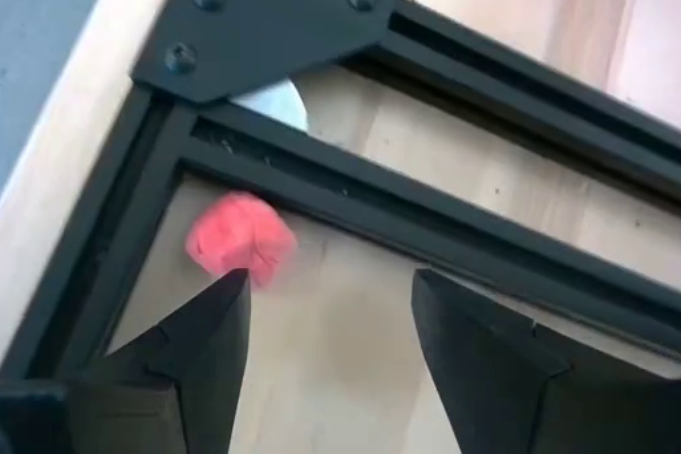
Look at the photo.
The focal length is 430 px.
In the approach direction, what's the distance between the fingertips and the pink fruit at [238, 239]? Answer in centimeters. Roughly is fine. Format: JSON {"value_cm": 1}
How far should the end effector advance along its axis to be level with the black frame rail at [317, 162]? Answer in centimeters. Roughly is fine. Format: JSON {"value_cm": 3}
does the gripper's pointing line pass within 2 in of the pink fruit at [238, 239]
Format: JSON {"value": true}
